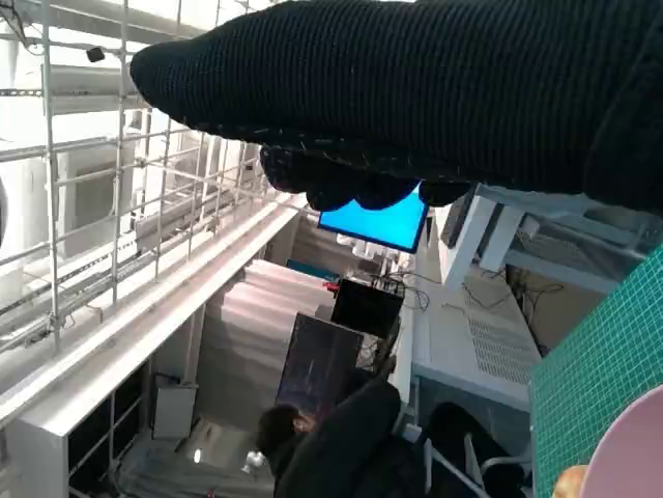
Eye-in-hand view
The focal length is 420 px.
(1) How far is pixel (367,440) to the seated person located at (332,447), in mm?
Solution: About 97 millimeters
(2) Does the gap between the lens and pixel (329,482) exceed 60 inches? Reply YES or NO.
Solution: NO
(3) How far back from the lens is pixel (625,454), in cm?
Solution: About 26.8 centimeters
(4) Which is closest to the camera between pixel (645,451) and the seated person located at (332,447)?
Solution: Pixel (645,451)
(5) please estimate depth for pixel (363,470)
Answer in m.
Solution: About 1.026 meters
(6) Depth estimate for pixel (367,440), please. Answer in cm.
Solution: About 106.6 centimeters
